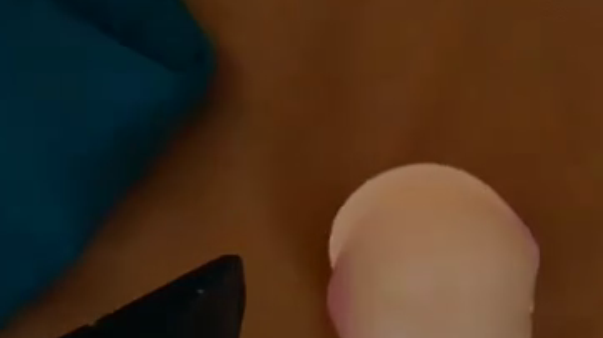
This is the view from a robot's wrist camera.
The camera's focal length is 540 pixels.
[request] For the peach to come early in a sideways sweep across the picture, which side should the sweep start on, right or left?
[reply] Right.
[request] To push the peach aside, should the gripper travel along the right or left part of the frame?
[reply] Right.
